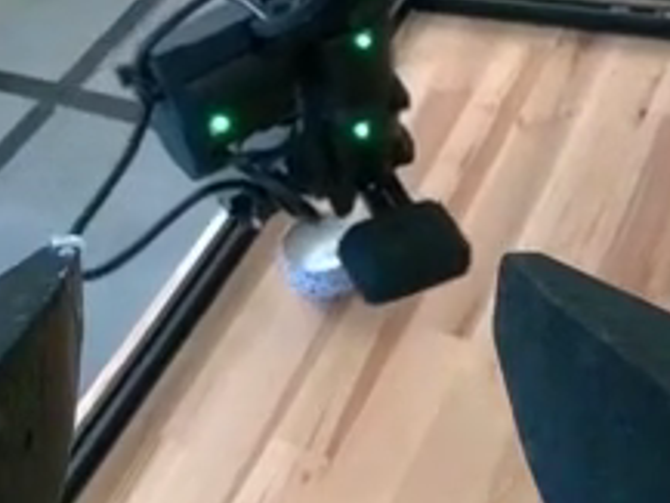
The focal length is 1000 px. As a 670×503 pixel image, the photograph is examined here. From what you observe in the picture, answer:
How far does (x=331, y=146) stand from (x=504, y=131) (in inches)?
12.10

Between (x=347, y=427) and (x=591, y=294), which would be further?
(x=347, y=427)

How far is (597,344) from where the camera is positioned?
0.09 meters

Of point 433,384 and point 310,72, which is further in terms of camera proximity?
point 433,384

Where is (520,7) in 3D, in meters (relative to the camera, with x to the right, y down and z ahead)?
(0.161, -0.217, 0.894)

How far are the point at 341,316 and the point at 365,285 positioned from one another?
0.580ft

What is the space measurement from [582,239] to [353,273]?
241 mm

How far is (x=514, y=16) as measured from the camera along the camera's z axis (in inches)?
35.53

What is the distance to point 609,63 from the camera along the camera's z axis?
0.84m

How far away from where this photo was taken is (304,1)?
0.46 metres

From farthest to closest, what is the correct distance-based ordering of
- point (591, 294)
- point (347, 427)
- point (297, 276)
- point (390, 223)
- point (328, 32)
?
point (297, 276) → point (347, 427) → point (390, 223) → point (328, 32) → point (591, 294)

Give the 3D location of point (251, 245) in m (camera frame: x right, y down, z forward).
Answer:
(-0.066, -0.006, 0.776)

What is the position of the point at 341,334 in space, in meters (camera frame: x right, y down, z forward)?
(0.002, 0.056, 0.705)

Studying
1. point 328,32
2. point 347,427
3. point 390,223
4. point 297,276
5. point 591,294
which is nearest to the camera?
point 591,294

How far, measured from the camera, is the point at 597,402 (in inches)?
3.51

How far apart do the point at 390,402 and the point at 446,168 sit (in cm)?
21.3

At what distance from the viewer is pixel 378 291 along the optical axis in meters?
0.54

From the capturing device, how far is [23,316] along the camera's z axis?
3.35 inches

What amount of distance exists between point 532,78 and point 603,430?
786 mm

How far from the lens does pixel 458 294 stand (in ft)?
2.33

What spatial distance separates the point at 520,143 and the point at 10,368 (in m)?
0.74

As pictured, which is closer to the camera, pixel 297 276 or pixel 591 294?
pixel 591 294

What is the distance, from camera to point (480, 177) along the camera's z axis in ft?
2.57
